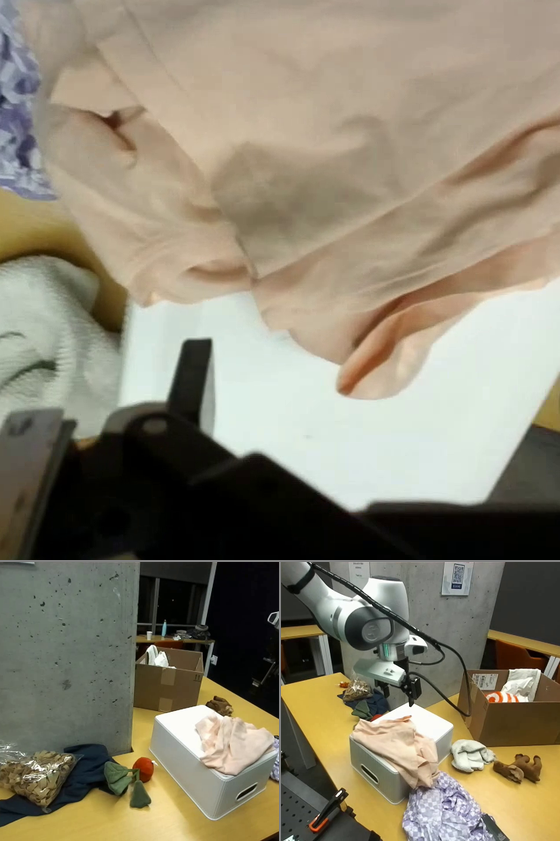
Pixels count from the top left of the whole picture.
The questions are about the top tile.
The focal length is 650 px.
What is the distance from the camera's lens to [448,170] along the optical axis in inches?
12.08

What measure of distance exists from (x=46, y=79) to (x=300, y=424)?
25.3 cm

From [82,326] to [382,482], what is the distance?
251 mm

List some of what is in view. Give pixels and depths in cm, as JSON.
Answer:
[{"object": "shirt", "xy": [384, 126], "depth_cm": 30.3}]

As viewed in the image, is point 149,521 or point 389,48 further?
point 389,48

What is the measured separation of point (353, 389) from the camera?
34.4 centimetres

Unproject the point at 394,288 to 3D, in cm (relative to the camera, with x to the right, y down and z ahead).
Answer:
(5.7, 0.5, 31.8)

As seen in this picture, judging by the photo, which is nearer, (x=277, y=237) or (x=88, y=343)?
(x=277, y=237)

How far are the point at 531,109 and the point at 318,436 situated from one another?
0.783 ft

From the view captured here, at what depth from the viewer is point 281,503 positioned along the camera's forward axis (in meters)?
0.09

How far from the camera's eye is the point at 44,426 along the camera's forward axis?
4.38 inches

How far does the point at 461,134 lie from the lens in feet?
1.00

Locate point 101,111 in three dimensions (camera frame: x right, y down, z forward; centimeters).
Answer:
(-8.6, -8.0, 31.1)

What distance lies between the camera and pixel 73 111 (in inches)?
12.41

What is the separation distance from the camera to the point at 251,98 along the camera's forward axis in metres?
0.30

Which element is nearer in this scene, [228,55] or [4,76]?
[228,55]

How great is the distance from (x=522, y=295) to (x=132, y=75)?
0.795 ft

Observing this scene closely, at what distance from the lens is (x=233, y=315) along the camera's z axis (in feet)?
1.25
